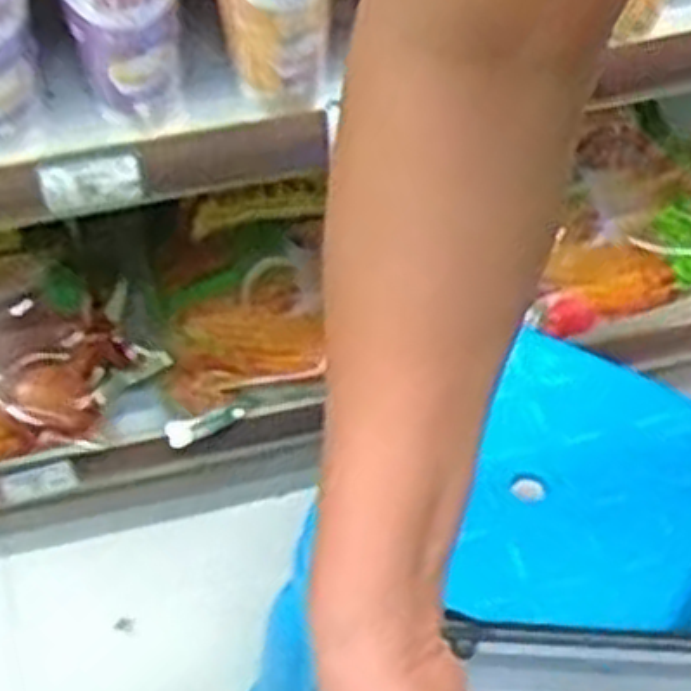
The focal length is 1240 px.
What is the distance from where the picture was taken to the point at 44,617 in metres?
1.183

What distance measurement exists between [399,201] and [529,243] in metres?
0.048

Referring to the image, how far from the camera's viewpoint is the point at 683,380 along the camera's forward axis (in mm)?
1257

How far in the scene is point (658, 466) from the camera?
852 millimetres

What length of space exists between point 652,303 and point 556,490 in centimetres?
31.7

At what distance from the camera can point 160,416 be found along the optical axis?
3.482 ft

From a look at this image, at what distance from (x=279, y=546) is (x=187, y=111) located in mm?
588

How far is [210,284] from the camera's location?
1.087 meters

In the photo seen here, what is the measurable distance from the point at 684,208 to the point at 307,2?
0.488 m

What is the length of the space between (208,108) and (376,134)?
42.5 centimetres

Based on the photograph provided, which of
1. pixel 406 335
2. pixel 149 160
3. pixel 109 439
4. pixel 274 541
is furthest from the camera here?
pixel 274 541

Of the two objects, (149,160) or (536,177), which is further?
(149,160)

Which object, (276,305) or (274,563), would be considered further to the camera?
(274,563)

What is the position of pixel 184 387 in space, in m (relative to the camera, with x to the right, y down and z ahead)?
(-0.135, 0.036, 1.045)

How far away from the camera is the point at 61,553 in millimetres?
1148

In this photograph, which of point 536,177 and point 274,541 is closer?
point 536,177

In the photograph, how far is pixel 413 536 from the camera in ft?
1.366

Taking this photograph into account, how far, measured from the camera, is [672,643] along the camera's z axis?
2.201ft

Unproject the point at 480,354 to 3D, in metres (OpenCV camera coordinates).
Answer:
(0.045, 0.003, 0.419)

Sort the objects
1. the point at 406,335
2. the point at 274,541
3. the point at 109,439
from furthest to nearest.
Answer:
the point at 274,541, the point at 109,439, the point at 406,335

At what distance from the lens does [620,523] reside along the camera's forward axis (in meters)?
0.832

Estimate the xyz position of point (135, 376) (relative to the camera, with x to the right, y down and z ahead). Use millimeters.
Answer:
(-177, 27, 1051)

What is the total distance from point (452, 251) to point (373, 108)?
51 millimetres
